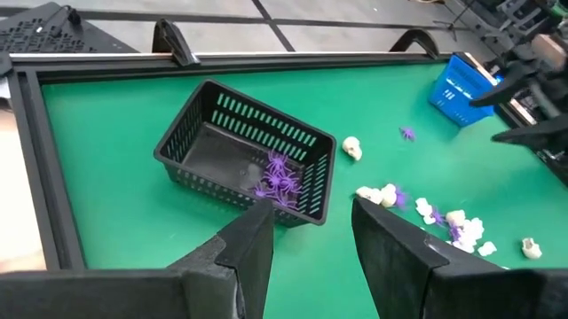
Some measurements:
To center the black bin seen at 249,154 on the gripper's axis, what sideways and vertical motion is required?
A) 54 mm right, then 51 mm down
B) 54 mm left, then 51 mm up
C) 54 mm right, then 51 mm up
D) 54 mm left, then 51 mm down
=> D
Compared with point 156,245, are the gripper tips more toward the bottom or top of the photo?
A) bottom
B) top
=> B
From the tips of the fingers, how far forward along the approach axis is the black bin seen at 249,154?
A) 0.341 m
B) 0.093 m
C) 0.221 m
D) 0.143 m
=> C
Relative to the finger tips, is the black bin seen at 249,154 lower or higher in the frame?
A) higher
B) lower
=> A
